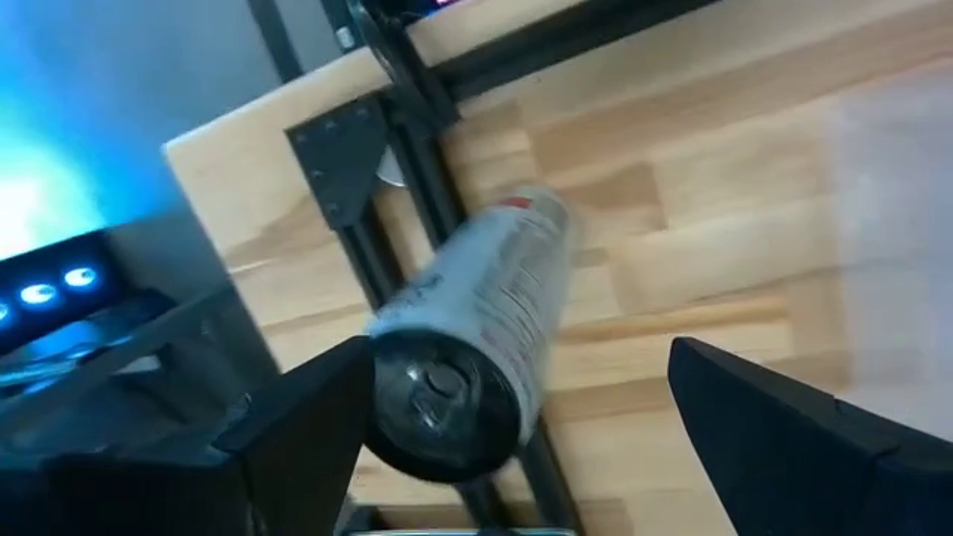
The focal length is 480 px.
To grasp the can located at 462,332, the gripper must open about 5.3 centimetres.
Looking through the camera, the can located at 462,332 is about 12.4 centimetres away.
